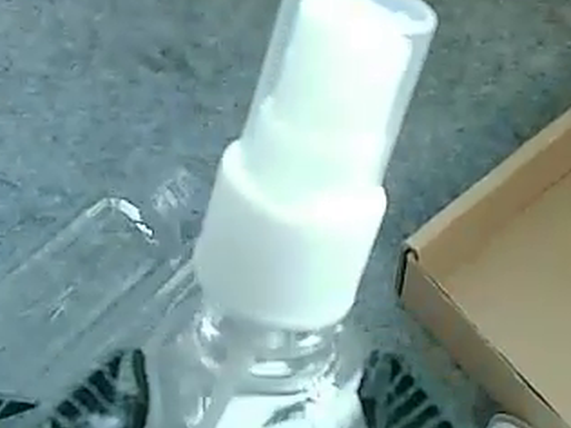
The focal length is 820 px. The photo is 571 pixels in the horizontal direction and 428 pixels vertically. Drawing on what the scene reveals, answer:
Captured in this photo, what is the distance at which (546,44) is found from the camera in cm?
36.0

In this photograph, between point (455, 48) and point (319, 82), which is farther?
point (455, 48)

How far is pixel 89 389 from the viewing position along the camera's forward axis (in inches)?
4.15

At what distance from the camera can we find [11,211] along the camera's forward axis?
0.33 m

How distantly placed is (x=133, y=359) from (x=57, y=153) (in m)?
0.25

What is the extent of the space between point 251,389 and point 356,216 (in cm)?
2.9

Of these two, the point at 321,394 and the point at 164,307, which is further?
the point at 164,307

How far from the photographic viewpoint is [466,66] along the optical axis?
14.03 inches

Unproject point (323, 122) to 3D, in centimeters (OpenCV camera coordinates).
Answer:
(0.5, -1.2, 10.8)

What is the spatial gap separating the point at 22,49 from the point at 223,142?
0.357ft

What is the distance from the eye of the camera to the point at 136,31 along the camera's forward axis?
1.234 ft

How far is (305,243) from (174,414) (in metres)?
0.03

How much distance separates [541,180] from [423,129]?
0.180 feet

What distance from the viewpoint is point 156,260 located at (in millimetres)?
317

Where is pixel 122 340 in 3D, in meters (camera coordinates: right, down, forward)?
(-0.060, 0.047, 0.301)

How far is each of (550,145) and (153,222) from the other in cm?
15.3

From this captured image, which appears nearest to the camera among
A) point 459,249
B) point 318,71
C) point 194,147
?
point 318,71

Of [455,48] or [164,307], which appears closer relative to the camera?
[164,307]

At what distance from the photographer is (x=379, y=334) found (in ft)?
0.98

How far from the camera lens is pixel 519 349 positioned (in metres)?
0.29

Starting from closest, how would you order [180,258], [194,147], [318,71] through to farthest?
[318,71], [180,258], [194,147]

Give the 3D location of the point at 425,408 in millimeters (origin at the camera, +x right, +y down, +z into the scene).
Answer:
(18, 26, 107)

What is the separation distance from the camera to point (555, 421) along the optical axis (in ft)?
0.81
